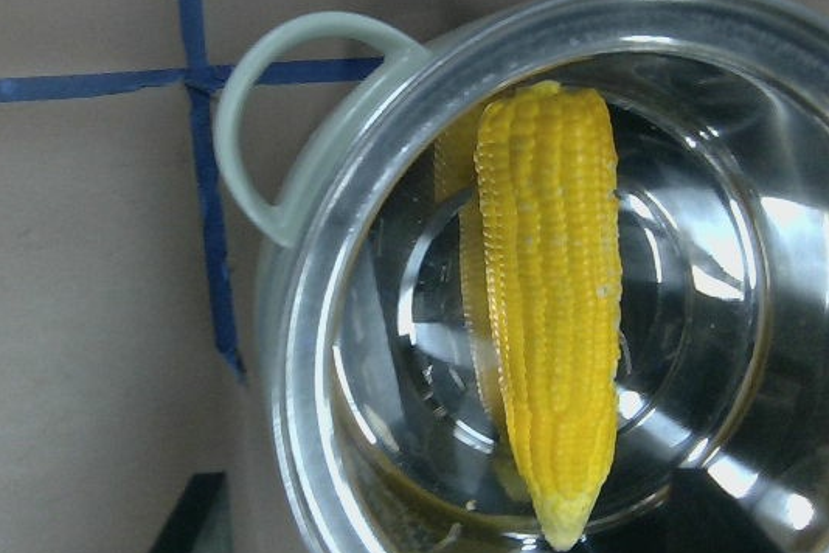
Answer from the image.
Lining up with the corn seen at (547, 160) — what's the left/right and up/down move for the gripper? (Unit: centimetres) 3.9 centimetres right and 7.1 centimetres up
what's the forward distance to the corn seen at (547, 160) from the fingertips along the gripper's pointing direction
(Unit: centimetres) 8.6 centimetres
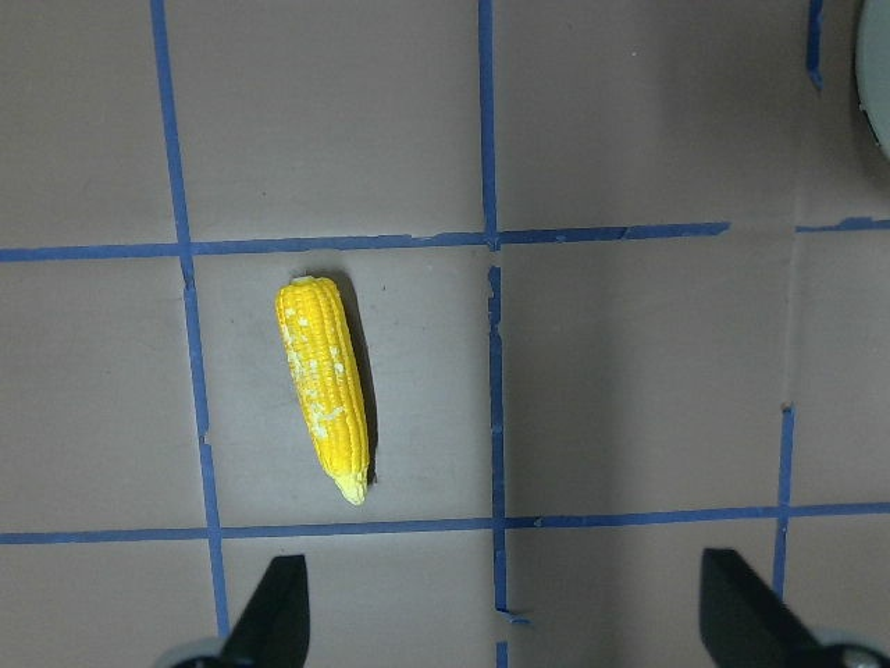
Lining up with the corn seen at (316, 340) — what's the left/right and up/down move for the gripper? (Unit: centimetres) 11.0 centimetres left and 2.0 centimetres up
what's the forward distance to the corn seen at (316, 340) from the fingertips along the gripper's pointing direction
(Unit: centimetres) 30.7 centimetres
